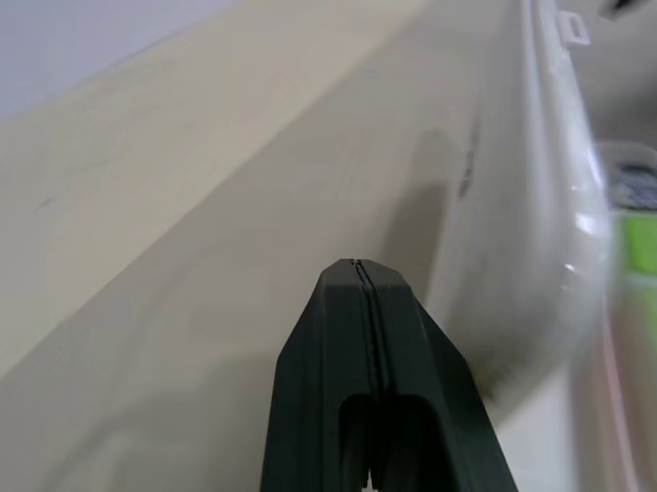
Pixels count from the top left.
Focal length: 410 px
Prompt: Please report the distance between the lens and the surface at column 360, row 337. Round it.
Response: 0.06 metres

Prompt: How far is the surface at column 343, row 339 away from the surface at column 335, row 272? Round it.
Response: 0.02 metres

Prompt: depth from camera for the surface at column 430, row 339
Round it.
Response: 0.07 metres

Prompt: Camera distance of the surface at column 408, row 338? Round it.
Response: 0.06 metres

Prompt: how far away is the surface at column 343, row 339 from the camera in this shot
Round it.
Response: 0.06 metres

Prompt: What's the distance from my viewpoint to the surface at column 335, row 272? Round it.
Response: 0.08 metres

